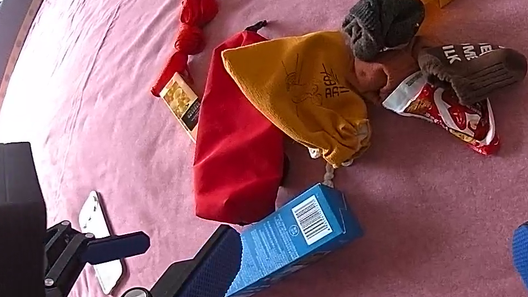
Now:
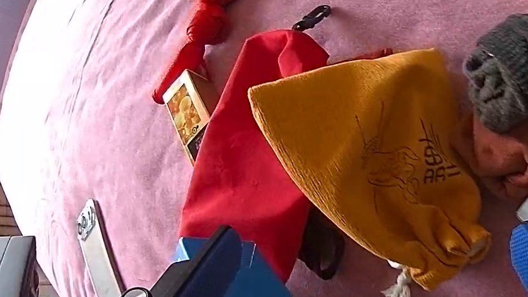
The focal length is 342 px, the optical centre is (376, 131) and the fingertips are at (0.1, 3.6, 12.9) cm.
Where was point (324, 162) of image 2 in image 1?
[263, 84]
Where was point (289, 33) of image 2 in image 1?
[244, 32]
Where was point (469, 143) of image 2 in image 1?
[354, 74]
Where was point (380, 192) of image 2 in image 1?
[299, 106]
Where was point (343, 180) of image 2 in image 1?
[275, 93]
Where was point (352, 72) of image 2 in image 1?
[280, 42]
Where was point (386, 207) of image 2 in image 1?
[303, 113]
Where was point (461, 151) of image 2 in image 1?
[351, 81]
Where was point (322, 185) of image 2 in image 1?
[262, 95]
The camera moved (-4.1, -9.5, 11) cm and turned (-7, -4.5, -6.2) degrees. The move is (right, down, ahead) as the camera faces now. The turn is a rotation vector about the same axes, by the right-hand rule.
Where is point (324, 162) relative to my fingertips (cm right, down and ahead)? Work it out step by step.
Match in image 1: (263, 84)
Lens distortion: small
Corrected for the turn = (263, 84) rotated by (7, 4.5, 6.2) degrees = (297, 31)
Shift in y = 31 - 162 = -131 px
Pixels from centre = 31 - 131 = -100 px
Depth = (focal length * move down - pixels from centre * move ahead) / shift = (342 * (-9.5) - (-100) * 11) / (-131) = (-3249 - (-1100)) / (-131) = -2149 / (-131) = 16.4 cm
Right of the camera = (x - centre x) * depth / focal length = (324 - 376) * 16.4 / 342 = -2.5 cm
Down from the camera = (y - centre y) * depth / focal length = (162 - 131) * 16.4 / 342 = 1.5 cm
From the fingertips = (right, down, depth) - fingertips = (-2.5, 1.5, 16.4) - (0.1, 3.6, 12.9) = (-2.6, -2.1, 3.5) cm
Would closing now pinch that exact spot? no
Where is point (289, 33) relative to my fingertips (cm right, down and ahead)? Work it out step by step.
Match in image 1: (244, 32)
Lens distortion: too large to triangulate
Depth by eye ~ 22.2 cm
Right of the camera ~ -5.9 cm
Down from the camera ~ -6.7 cm
From the fingertips = (right, down, depth) - fingertips = (-5.9, -6.7, 22.2) - (0.1, 3.6, 12.9) = (-6.0, -10.3, 9.3) cm
Would closing now pinch that exact spot? no
